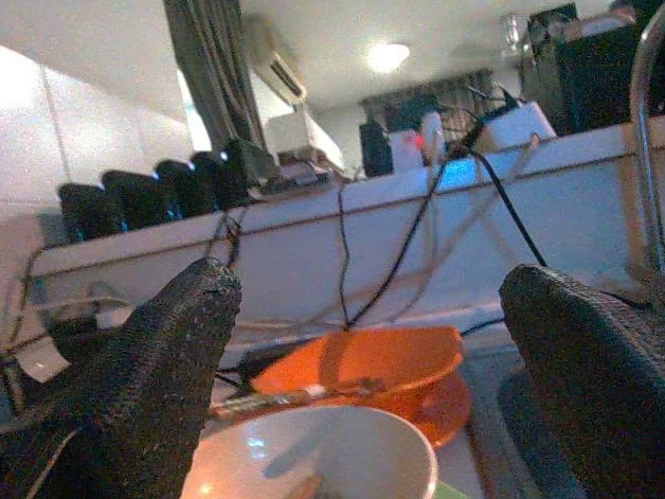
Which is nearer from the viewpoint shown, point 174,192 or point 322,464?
point 322,464

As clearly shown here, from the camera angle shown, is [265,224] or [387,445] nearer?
[387,445]

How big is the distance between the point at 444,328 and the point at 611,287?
25.3cm

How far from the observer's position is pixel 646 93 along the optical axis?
0.434m

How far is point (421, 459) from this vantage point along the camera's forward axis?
205 millimetres

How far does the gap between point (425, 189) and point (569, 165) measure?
0.568 ft

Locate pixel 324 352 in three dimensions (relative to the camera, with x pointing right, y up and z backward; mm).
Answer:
(-9, -112, -462)

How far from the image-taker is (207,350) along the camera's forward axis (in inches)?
3.26

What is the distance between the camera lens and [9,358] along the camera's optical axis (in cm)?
51.5

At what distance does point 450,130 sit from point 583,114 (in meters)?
0.182

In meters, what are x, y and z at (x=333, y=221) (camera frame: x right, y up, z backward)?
(0.000, 0.036, -0.566)

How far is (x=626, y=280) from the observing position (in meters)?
0.513

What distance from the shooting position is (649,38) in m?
0.405

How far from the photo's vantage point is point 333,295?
0.571 meters

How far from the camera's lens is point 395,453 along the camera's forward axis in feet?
0.763

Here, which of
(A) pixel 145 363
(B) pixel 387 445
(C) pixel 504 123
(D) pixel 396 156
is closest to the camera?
(A) pixel 145 363

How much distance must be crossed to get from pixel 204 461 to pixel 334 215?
1.185ft

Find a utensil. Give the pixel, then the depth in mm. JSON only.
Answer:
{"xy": [289, 397], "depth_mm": 321}
